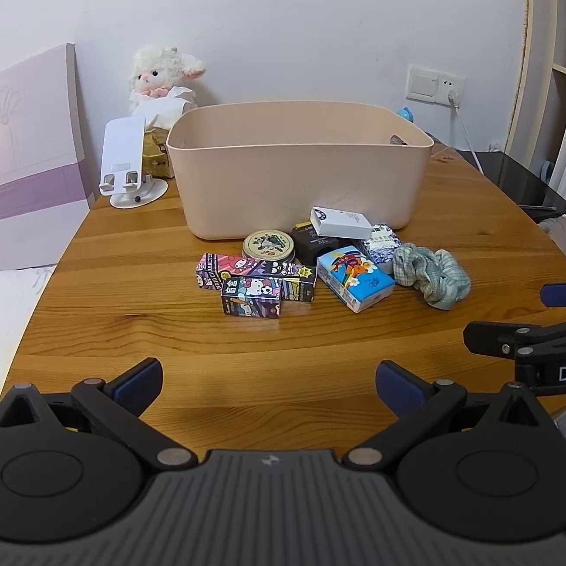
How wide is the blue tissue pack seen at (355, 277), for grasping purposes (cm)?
6.8 cm
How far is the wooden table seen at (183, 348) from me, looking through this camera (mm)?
264 mm
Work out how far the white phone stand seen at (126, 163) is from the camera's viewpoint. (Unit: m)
0.402 m
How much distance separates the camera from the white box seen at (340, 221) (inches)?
12.5 in
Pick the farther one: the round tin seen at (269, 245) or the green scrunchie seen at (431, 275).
the round tin
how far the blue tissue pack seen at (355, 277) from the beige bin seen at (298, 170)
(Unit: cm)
11.5 cm
